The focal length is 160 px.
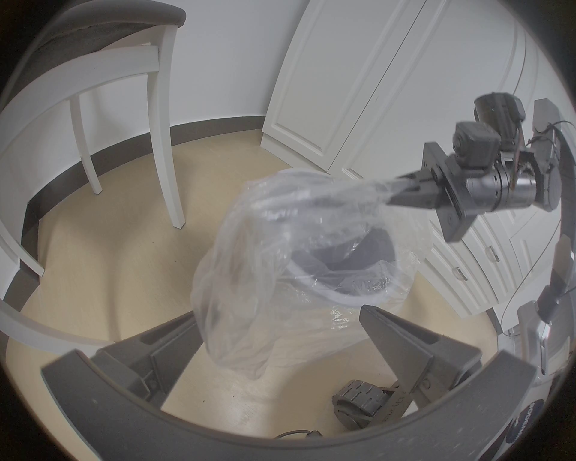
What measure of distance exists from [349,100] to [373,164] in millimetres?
253

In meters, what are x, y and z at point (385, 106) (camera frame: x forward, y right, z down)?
(0.377, 0.328, -0.420)

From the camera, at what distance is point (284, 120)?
61.0 cm

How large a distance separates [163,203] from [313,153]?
0.598m

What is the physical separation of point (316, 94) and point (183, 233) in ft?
2.196

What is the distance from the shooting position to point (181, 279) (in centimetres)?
29.4

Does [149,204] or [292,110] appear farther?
[292,110]

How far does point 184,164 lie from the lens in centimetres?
50.8

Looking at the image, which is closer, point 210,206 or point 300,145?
point 210,206

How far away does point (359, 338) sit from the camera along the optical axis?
34.2cm

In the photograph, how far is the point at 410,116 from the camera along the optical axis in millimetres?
350

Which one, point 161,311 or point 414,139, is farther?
point 414,139

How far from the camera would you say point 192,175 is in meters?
0.489

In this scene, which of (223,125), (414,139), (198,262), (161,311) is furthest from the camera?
(223,125)

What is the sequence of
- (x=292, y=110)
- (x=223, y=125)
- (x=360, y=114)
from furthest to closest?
(x=223, y=125) → (x=292, y=110) → (x=360, y=114)

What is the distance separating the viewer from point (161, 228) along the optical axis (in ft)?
1.117

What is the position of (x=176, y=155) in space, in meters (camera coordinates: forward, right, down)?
(0.524, -0.468, -0.322)

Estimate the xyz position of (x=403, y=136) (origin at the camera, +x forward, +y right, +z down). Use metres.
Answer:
(0.400, 0.393, -0.324)

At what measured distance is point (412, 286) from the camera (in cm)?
55.0

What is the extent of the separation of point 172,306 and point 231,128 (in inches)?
35.37

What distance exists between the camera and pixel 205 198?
449 millimetres

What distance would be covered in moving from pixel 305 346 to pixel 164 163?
1.525 feet

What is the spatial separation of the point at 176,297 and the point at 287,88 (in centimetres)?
81.8
